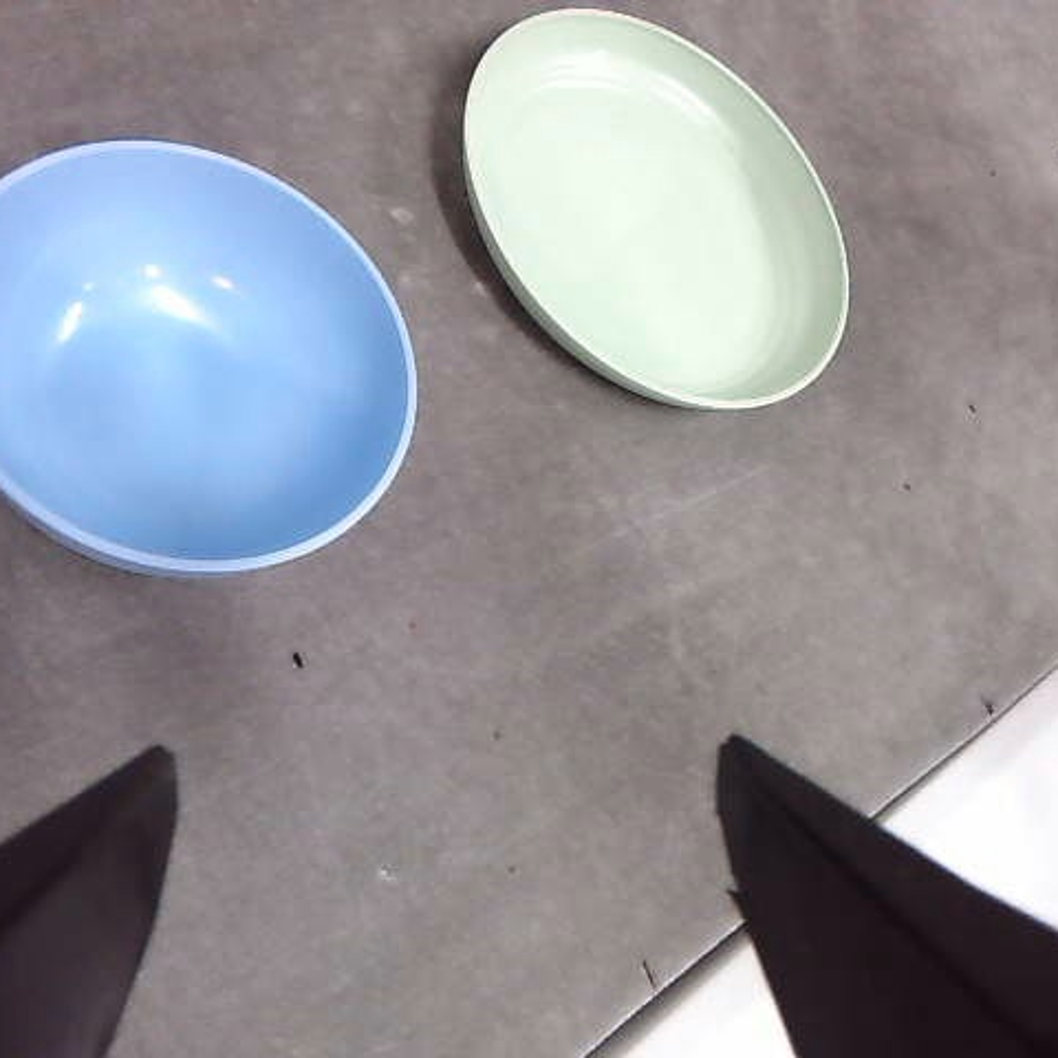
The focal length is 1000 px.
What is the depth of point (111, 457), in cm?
31.7
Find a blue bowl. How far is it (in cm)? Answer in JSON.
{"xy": [166, 351], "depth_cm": 33.5}
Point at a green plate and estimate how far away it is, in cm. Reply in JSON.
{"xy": [657, 219], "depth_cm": 46.5}
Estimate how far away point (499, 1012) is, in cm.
31.4
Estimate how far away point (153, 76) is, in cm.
37.9
